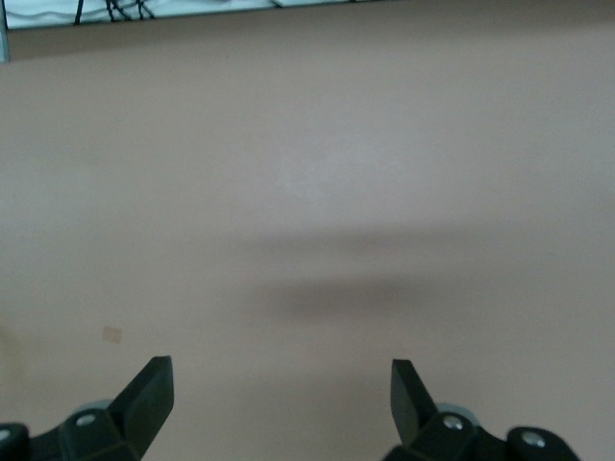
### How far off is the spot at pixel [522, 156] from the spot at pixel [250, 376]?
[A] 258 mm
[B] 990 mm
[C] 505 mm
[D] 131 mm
C

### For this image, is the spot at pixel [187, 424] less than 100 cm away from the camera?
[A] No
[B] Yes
B

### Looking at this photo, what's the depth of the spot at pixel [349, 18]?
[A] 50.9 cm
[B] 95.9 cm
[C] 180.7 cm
A

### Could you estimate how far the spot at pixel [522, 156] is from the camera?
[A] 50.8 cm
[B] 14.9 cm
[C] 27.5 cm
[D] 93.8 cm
A

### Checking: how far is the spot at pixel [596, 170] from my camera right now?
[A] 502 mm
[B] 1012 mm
A

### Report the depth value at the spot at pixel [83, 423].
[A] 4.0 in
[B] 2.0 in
A

